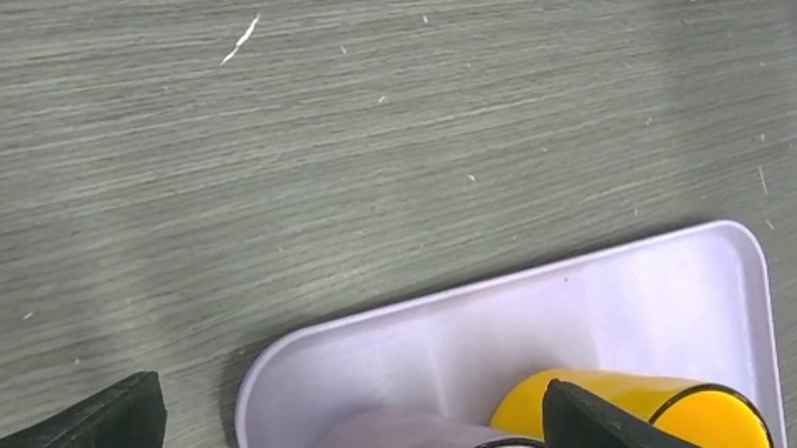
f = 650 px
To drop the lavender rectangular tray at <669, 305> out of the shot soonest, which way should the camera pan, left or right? Left
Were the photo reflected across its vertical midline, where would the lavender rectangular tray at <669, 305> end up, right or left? Left
